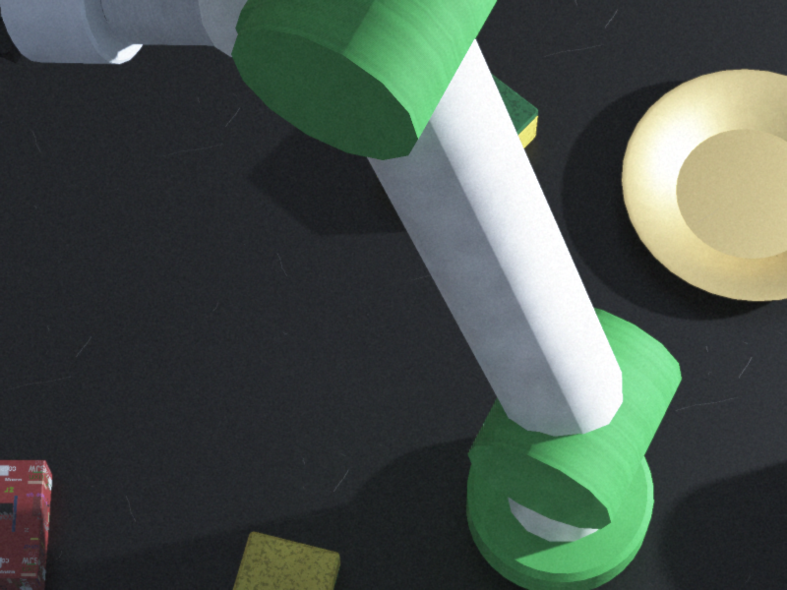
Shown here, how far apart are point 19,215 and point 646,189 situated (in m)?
0.403

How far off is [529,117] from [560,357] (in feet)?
1.151

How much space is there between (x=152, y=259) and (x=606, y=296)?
0.949 ft

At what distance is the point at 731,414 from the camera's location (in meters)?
1.354

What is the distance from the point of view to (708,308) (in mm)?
1383

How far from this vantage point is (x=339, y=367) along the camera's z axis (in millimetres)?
1369

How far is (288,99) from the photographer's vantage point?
0.898 meters

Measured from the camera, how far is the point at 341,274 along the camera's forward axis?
1394mm

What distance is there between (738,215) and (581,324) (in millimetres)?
356

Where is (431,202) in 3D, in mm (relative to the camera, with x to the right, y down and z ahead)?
(17, -41, 956)

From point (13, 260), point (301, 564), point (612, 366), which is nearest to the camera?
point (612, 366)

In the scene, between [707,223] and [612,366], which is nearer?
[612,366]

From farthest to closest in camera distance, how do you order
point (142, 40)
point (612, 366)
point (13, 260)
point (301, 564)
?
1. point (13, 260)
2. point (301, 564)
3. point (612, 366)
4. point (142, 40)

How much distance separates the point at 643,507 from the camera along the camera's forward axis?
129.4 centimetres

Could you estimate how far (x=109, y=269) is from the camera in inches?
54.98

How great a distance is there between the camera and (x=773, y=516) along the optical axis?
4.357ft

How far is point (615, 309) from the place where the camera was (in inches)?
54.45

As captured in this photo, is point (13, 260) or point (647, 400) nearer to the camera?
point (647, 400)

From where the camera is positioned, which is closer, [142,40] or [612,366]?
[142,40]

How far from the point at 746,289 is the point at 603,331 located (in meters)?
0.238

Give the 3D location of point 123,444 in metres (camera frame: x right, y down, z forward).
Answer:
(-0.166, 0.092, 1.349)

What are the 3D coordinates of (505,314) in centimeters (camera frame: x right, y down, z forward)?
(5.3, 0.9, 103.6)

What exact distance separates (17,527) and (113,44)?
0.370m
